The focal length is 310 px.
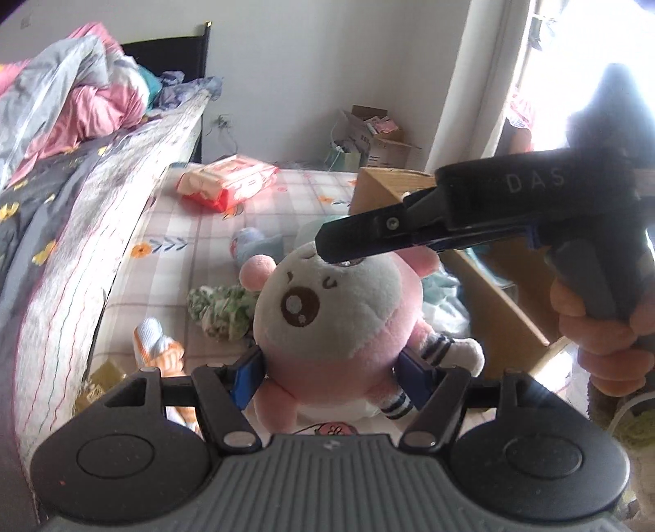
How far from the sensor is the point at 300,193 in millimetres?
618

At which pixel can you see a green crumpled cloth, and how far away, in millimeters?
(223, 307), 295 millimeters

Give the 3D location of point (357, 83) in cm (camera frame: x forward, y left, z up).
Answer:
(177.1, -18.4, 133.0)

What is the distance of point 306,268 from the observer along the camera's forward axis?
13.0 centimetres

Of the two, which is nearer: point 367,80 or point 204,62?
point 204,62

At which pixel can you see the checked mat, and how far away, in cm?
[193,262], 39.6 cm

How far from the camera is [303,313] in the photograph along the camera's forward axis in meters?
0.12

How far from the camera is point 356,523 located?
3.8cm

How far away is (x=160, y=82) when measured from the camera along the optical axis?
1.22 m

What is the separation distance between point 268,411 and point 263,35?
80.30 inches

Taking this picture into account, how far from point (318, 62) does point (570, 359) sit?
201.9 cm

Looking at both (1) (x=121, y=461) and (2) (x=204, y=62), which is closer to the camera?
(1) (x=121, y=461)

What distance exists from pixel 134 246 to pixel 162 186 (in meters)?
0.21

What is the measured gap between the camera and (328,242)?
11.4 centimetres

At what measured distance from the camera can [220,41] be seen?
134.6 cm

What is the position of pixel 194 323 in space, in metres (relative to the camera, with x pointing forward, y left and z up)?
(0.318, 0.154, -0.051)

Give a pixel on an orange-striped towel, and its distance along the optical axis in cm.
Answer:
(160, 344), 24.8 cm

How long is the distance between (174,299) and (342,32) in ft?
6.57

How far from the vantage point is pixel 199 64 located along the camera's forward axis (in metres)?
1.36

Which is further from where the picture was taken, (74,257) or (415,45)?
(415,45)
